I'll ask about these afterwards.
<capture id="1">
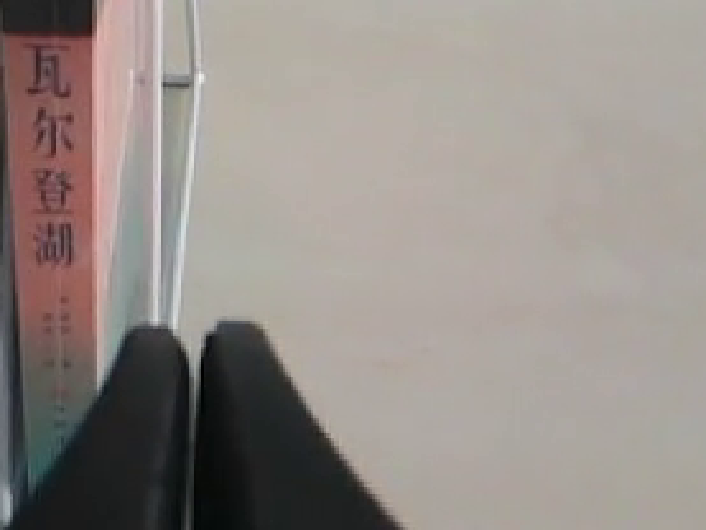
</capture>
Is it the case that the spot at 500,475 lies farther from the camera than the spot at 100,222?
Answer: yes
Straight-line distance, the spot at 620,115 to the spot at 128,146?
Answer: Best guess: 0.224 m.
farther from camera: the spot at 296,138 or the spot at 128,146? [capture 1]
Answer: Looks like the spot at 296,138.
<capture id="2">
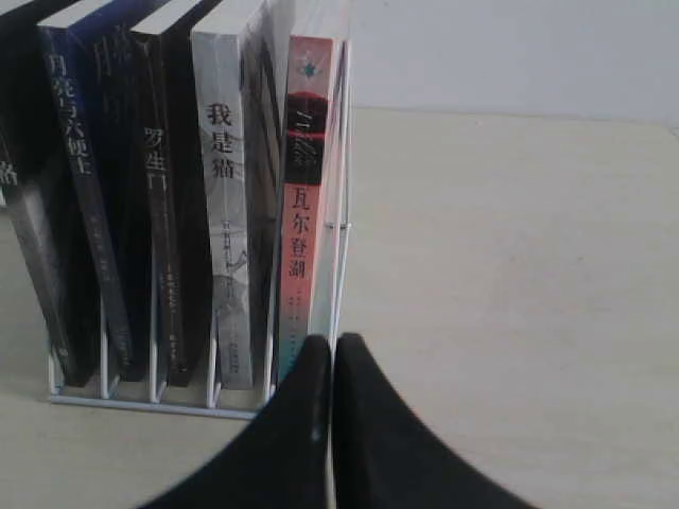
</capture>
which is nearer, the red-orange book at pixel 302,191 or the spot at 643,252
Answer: I'd say the red-orange book at pixel 302,191.
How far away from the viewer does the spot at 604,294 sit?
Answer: Close to 0.404 m.
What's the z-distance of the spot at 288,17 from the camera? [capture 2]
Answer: I'd estimate 0.301 m.
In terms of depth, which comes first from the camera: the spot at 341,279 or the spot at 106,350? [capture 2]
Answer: The nearer one is the spot at 106,350.
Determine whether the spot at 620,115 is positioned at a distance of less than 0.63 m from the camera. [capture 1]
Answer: yes
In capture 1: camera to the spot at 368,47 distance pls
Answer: About 0.472 m from the camera.
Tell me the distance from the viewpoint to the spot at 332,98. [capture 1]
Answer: Somewhere near 0.448 m.
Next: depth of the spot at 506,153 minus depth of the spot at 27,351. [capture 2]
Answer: It's 0.242 m deeper.
